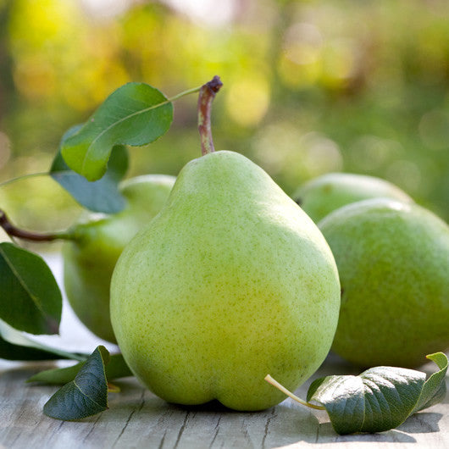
### How far apart, point to point, are the green pear located at <225, 291> and the pear stem located at <206, 113>? (in cm) Reply in plain English.
They're about 9.1 cm apart.

### What's the camera's distance to the green pear located at <225, 291>? (in cm) Reply in plain English.
Depth: 35.9 cm.

### Determine whether the pear stem located at <206, 113> or the pear leaf located at <378, 396> is closer to the camera. Reply in plain English.
The pear leaf sits closer.

### Is the spot at <432, 257> at a shallower depth than the spot at <213, 216>?
no

